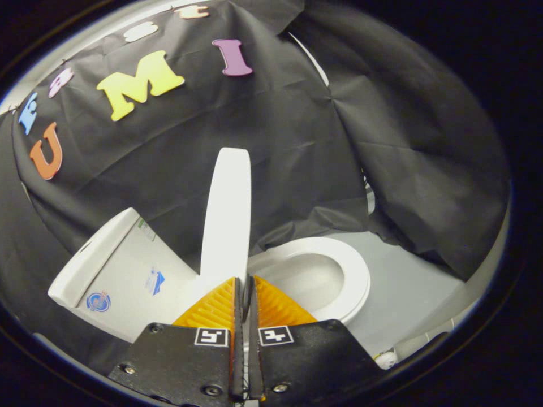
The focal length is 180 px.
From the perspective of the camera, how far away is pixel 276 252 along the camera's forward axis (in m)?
0.497

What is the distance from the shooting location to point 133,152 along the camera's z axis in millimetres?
638

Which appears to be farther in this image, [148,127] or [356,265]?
[148,127]

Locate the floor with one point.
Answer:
[402, 294]

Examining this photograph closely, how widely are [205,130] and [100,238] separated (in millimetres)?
715

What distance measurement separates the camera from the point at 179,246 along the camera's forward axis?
101.2 centimetres

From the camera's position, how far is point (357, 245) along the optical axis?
0.965 m

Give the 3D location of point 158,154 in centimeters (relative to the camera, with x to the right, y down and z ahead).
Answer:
(-51.9, -27.1, 70.7)

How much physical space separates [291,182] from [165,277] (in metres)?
0.864

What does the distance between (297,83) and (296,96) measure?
8.8 cm

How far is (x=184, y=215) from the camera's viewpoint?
0.934 metres

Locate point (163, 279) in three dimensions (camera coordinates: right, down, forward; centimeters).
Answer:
(-26.7, 22.6, 36.5)

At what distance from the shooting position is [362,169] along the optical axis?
98.2cm

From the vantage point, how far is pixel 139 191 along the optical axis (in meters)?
0.739

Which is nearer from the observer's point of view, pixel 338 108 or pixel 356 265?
pixel 356 265

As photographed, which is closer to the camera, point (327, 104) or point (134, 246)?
point (134, 246)

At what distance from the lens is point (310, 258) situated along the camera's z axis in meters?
0.480

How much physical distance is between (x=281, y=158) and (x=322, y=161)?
23.6 cm
